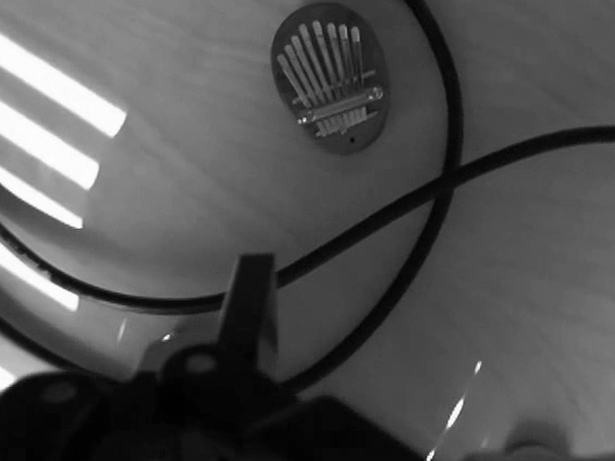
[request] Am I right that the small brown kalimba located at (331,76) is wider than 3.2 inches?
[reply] No
